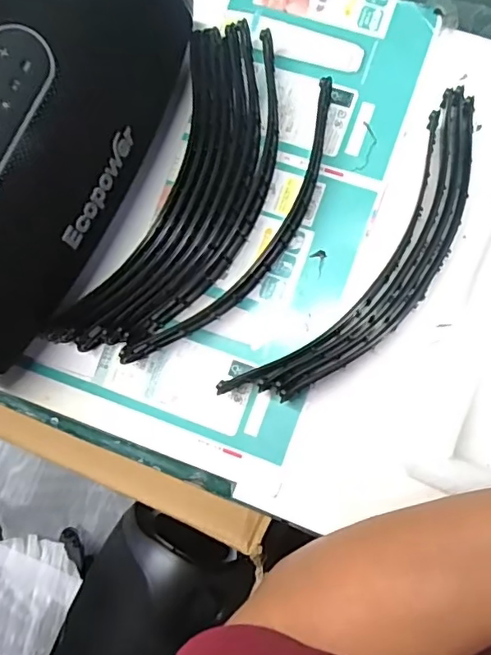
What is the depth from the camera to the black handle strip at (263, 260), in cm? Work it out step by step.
Edges: (333, 85), (124, 364)
Physical size across the view ≈ 24.7 cm
Apparent size = √((333 - 124)² + (364 - 85)²) = 349 px
Focal length ≈ 540 px
Depth = focal length × physical size / apparent size = 540 × 24.7 / 349 = 38.2 cm
